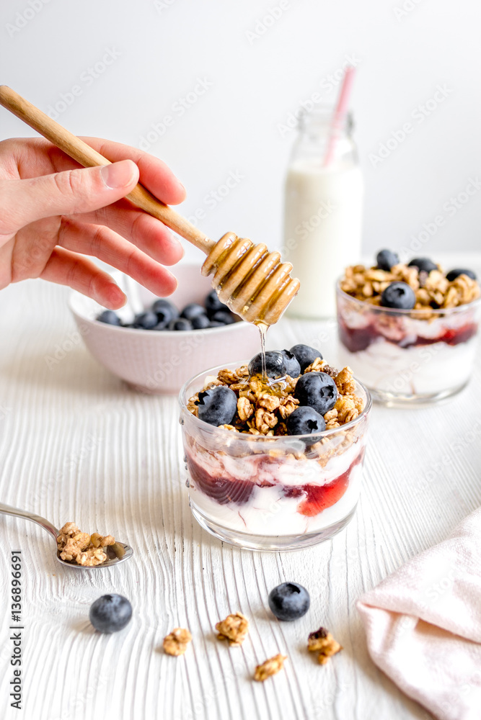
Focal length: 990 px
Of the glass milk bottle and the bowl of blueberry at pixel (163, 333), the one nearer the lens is the bowl of blueberry.
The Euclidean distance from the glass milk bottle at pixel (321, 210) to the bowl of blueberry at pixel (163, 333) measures 189 millimeters.
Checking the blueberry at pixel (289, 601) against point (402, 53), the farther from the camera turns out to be point (402, 53).
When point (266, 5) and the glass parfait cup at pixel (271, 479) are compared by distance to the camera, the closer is the glass parfait cup at pixel (271, 479).
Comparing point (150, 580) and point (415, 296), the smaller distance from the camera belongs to point (150, 580).
